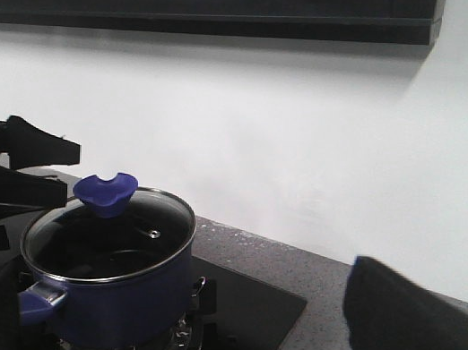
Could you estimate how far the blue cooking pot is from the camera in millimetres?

362

